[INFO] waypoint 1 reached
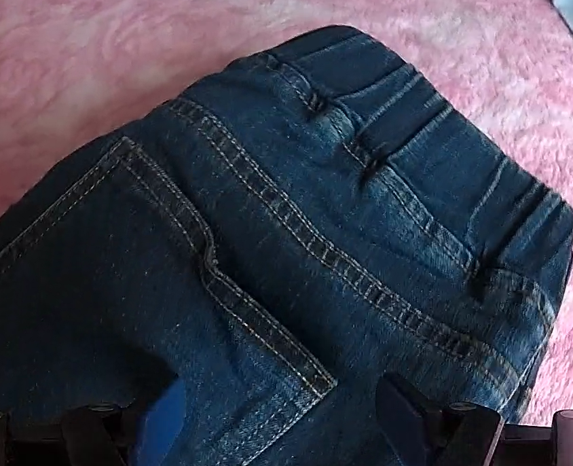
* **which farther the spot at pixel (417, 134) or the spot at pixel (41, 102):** The spot at pixel (41, 102)
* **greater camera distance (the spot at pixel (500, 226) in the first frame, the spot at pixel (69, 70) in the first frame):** The spot at pixel (69, 70) in the first frame
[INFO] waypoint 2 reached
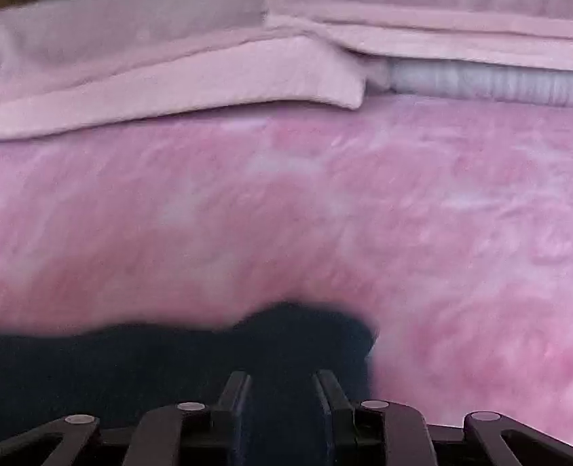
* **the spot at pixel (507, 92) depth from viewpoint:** 556 mm
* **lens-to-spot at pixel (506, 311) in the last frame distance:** 255 mm
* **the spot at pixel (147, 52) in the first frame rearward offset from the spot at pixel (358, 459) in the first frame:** 161 mm
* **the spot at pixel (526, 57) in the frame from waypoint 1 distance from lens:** 313 mm
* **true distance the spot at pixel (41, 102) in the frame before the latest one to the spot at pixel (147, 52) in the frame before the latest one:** 81 mm
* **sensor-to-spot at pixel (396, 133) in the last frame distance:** 475 mm
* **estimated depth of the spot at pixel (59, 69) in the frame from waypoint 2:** 605 mm
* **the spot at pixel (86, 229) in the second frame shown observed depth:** 371 mm
